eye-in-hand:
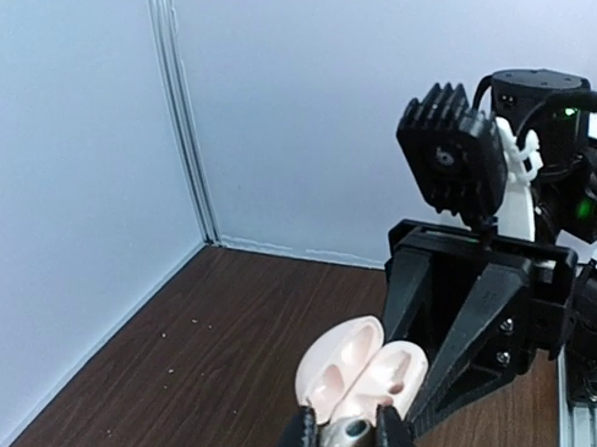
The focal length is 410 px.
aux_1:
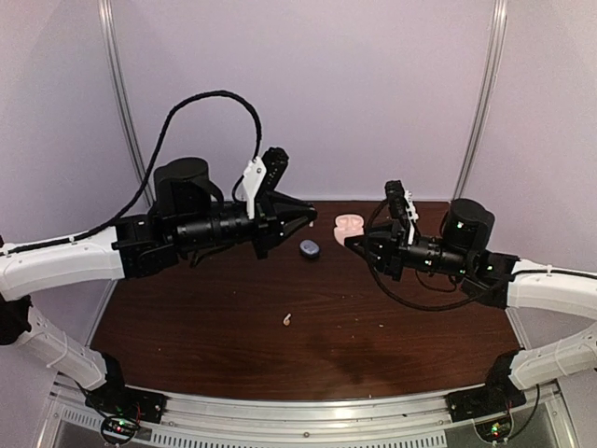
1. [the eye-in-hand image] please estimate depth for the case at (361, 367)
approx. 15.0 cm
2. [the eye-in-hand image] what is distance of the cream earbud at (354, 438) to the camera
approx. 8.4 cm
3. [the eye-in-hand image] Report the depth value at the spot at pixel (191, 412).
approx. 51.3 cm
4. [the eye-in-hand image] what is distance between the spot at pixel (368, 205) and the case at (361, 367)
approx. 61.2 cm
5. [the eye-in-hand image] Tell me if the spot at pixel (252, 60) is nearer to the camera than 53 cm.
no
